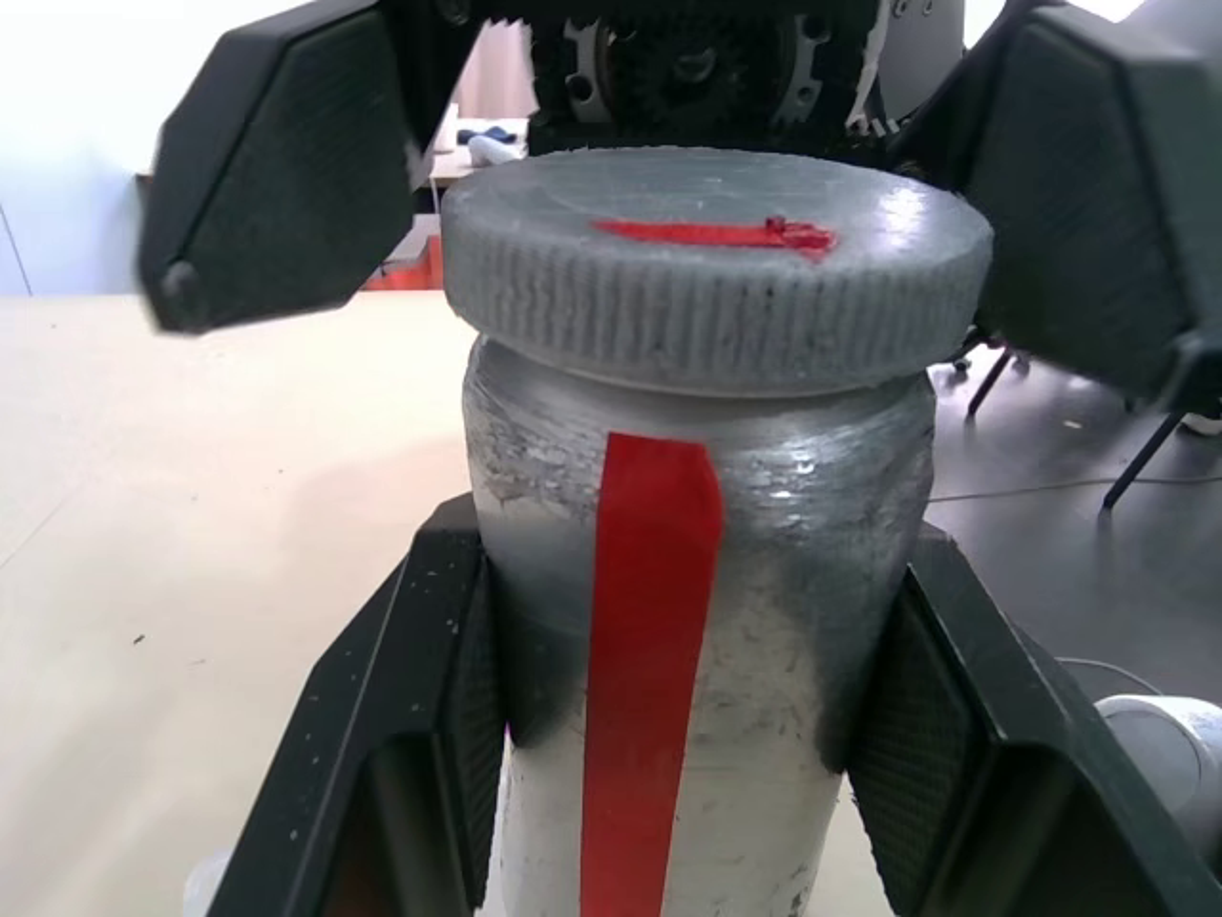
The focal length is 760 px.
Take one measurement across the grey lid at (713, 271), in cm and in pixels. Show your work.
Actual size ≈ 4.2 cm
Opposite edges: (446, 255), (978, 288)
Apparent size = √((978 − 446)² + (288 − 255)²) = 533 px
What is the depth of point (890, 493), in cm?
6.2
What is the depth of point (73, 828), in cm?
21.3
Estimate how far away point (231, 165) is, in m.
0.062
